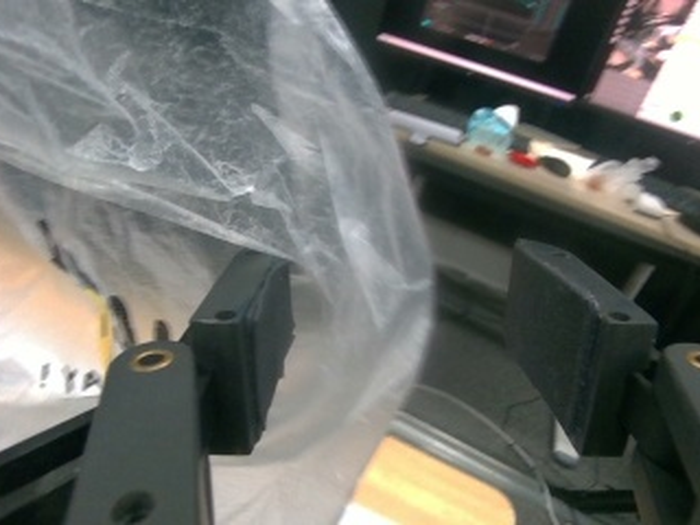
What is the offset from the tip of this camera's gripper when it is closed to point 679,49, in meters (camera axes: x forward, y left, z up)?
(1.025, -0.797, 0.531)

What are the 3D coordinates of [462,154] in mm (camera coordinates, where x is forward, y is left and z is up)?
(1092, -261, 251)

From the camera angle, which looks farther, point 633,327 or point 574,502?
point 574,502

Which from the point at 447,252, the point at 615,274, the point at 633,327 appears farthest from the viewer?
the point at 447,252

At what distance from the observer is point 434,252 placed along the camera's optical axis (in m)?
1.736

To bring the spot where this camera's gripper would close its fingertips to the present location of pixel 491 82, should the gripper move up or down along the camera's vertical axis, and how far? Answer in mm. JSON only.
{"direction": "up", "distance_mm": 534}

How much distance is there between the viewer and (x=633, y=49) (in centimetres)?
118.6

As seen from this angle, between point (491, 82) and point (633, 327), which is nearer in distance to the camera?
point (633, 327)

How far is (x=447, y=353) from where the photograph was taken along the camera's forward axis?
1.637 m

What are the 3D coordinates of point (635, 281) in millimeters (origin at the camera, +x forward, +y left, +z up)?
(1409, -864, -56)

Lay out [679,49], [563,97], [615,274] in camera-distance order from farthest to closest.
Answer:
[615,274] → [563,97] → [679,49]

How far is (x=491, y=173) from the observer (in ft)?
3.396

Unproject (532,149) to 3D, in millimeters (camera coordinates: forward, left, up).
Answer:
(1233, -480, 296)

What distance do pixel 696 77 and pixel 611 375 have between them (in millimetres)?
1416

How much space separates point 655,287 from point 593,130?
0.677 m

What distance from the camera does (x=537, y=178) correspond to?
1.077 meters

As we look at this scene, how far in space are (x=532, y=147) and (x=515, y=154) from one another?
137 millimetres

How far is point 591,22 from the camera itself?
3.976ft

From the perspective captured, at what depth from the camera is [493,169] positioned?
3.461ft

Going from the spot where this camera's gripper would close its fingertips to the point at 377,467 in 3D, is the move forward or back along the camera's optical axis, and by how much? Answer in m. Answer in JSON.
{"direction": "forward", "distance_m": 0.335}

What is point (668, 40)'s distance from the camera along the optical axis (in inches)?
44.96

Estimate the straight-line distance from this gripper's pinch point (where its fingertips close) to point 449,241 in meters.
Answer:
1.586

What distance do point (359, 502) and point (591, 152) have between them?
1275 millimetres

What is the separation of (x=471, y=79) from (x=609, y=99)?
38.6 cm

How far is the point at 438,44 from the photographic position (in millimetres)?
1367

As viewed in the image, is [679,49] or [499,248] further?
[499,248]

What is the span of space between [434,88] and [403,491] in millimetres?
1325
